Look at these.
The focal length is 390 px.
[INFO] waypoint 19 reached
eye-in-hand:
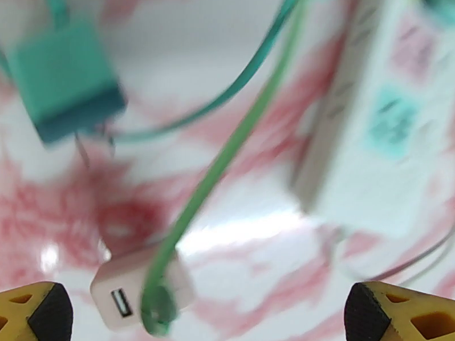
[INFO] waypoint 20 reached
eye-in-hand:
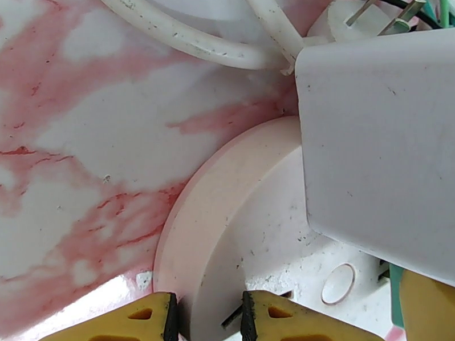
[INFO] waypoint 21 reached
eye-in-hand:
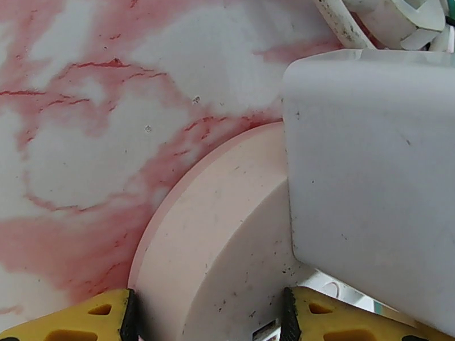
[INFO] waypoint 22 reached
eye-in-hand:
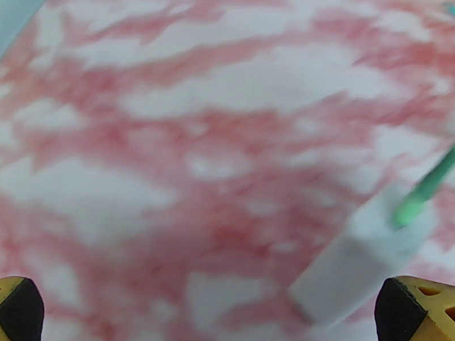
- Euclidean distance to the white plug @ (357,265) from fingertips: 0.067 meters.
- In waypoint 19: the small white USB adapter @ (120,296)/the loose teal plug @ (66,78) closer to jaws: The small white USB adapter.
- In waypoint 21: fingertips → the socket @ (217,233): 0.027 meters.
